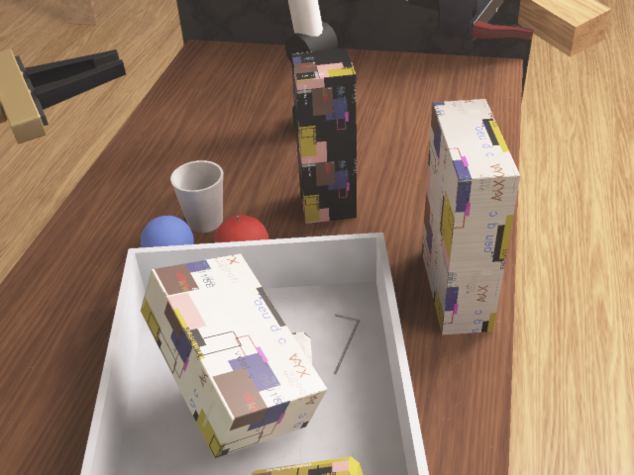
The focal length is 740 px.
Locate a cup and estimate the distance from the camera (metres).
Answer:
[202,202], 0.950 metres

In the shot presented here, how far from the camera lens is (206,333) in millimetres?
657

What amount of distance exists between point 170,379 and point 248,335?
0.175m

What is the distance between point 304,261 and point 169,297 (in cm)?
23.7

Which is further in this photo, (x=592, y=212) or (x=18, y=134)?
(x=592, y=212)

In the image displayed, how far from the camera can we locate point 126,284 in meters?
0.813

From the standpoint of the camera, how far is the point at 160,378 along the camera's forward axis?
80.3cm

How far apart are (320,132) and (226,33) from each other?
60.2 centimetres

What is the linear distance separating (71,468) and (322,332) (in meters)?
0.303

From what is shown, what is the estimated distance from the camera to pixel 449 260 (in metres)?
0.768

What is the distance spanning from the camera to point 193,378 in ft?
2.130

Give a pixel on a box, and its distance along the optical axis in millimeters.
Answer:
[230, 353], 649 millimeters

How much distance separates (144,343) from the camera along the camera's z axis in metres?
0.842

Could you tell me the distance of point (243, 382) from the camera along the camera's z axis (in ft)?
2.071

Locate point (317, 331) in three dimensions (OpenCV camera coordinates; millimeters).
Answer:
(1, 108, 847)

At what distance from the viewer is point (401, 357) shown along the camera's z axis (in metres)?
0.721

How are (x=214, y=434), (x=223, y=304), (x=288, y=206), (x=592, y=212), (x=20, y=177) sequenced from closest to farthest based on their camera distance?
1. (x=214, y=434)
2. (x=223, y=304)
3. (x=288, y=206)
4. (x=592, y=212)
5. (x=20, y=177)

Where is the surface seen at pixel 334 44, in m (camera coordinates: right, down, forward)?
(0.026, -0.287, 1.092)

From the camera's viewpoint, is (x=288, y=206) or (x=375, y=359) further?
(x=288, y=206)
